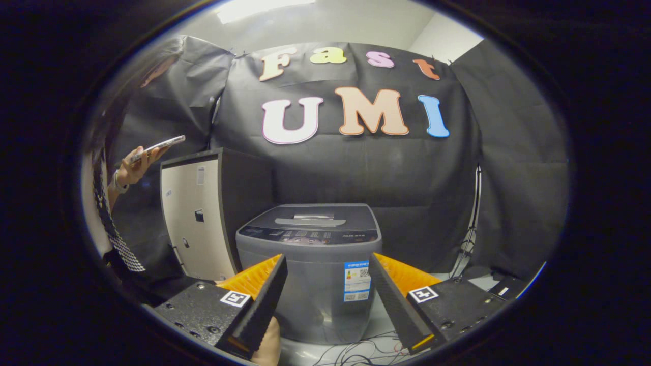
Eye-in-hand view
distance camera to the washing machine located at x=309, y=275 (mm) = 279
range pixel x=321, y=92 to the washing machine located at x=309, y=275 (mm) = 849
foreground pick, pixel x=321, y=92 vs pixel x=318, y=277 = pixel x=318, y=277
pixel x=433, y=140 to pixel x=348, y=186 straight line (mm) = 521
